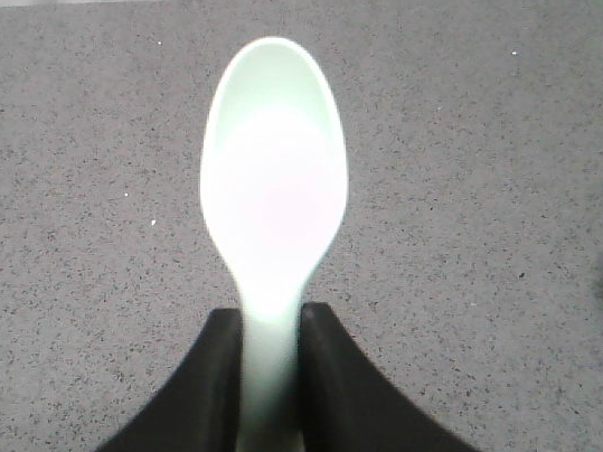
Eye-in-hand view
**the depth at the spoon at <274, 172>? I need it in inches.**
Approximately 4.9in.

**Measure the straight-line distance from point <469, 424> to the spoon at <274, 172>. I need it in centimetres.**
I get 32.9cm.

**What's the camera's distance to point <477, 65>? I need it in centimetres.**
Somewhere near 60.2cm.

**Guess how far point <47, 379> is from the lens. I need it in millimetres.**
Depth: 377mm.

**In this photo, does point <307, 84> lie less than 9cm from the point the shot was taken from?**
No.

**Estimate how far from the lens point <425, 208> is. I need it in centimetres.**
Maybe 49.0cm.

